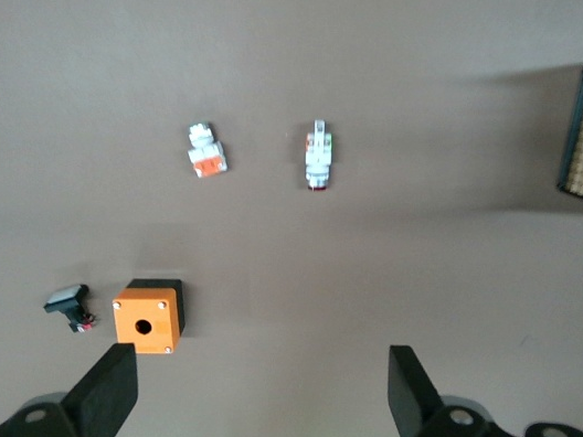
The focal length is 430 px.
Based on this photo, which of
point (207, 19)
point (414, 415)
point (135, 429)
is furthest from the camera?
point (135, 429)

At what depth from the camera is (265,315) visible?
60.8 cm

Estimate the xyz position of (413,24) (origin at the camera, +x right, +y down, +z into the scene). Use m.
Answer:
(0.144, -0.229, 0.498)

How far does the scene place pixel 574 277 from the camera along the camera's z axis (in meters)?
0.584

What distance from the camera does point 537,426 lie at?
0.333 feet

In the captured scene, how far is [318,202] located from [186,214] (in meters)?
0.176

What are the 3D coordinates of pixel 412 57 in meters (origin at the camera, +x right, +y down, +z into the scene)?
(0.145, -0.193, 0.508)

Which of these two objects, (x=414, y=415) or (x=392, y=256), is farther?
(x=392, y=256)

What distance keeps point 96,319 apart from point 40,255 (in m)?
0.119

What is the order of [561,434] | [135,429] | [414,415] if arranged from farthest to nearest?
[135,429]
[414,415]
[561,434]

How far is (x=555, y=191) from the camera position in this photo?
1.807 feet

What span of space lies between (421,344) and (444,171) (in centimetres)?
25.2

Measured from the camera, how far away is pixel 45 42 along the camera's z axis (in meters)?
0.509

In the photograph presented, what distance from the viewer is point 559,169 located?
542mm

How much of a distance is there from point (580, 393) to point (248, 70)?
66.0 centimetres

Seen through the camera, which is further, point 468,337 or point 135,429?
point 135,429

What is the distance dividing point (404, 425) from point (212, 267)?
1.570 ft

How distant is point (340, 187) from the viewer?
0.555 m

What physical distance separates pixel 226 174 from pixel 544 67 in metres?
0.411

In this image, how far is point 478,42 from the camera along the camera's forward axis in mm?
502

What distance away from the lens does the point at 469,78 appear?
0.514 m

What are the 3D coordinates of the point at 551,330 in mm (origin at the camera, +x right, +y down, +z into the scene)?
(368, 159, 607)
